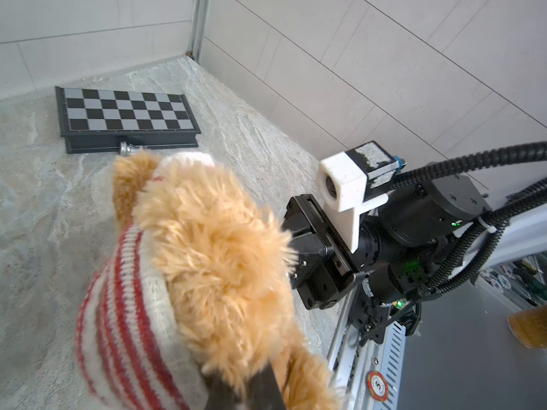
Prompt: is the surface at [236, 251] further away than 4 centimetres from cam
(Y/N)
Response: Y

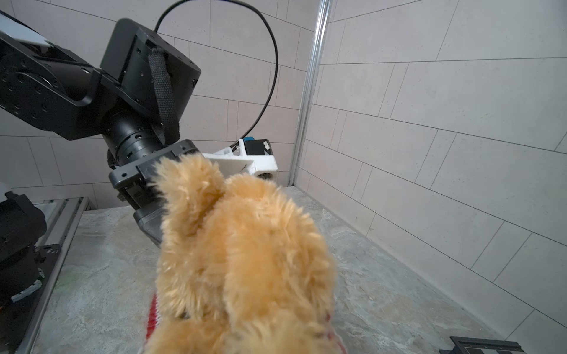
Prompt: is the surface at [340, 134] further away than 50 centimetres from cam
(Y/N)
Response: Y

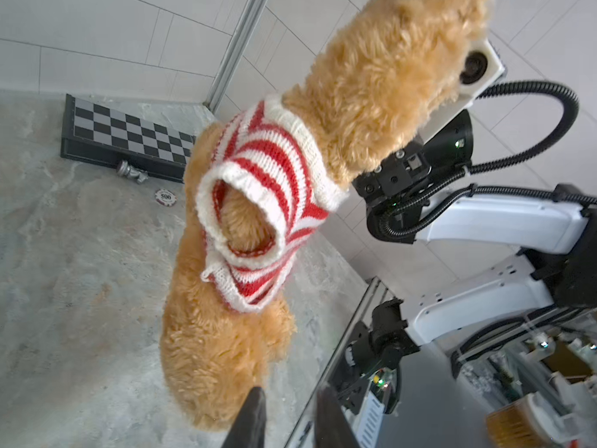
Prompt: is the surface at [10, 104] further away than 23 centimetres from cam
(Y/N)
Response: Y

